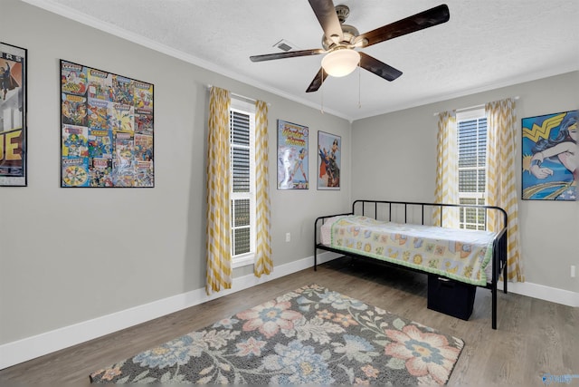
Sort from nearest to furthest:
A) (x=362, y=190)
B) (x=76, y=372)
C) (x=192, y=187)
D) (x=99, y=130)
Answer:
(x=76, y=372), (x=99, y=130), (x=192, y=187), (x=362, y=190)

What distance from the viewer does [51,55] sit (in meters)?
1.80

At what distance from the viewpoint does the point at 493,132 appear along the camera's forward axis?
9.77 ft

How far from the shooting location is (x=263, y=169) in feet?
10.00

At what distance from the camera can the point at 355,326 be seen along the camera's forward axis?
2135 millimetres

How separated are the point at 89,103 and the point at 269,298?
7.92 feet

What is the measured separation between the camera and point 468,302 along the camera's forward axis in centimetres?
226

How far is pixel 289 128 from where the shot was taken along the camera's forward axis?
3488mm

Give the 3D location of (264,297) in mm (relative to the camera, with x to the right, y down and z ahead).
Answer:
(-274, 1145, 2730)

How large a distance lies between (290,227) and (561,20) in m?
3.18

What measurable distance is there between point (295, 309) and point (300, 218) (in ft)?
4.81

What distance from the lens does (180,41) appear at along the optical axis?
2229 mm

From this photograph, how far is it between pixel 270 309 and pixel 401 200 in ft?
8.71

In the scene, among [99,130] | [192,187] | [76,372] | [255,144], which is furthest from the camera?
[255,144]

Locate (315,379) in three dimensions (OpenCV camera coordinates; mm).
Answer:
(161, 1155, 1545)

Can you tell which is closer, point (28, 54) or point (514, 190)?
point (28, 54)

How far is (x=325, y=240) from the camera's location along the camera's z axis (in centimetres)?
362

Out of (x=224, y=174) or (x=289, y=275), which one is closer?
(x=224, y=174)

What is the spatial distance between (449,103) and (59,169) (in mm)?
4328

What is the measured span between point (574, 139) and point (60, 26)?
4.71 m

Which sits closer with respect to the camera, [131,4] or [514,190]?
[131,4]

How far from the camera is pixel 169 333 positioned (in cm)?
204

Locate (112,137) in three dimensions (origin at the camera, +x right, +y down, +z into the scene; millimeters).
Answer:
(-1473, -467, 2066)
